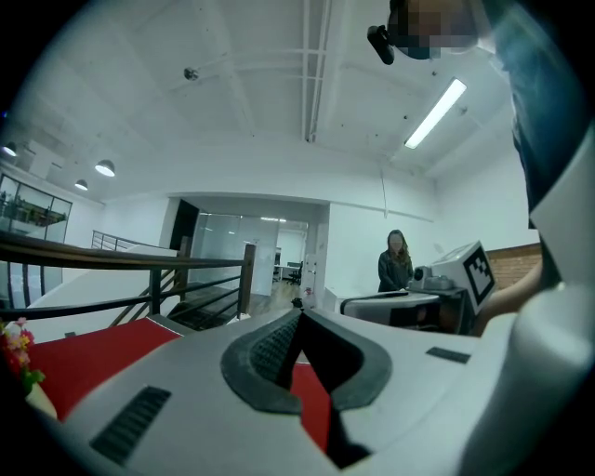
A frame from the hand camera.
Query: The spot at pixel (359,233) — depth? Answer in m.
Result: 2.31 metres.
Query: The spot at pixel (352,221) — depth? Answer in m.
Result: 2.34 metres.
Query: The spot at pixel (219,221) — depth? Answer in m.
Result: 4.44 metres.
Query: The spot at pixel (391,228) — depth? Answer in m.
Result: 2.33 metres.
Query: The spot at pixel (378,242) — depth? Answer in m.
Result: 2.30 metres.
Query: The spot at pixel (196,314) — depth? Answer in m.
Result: 1.99 metres.
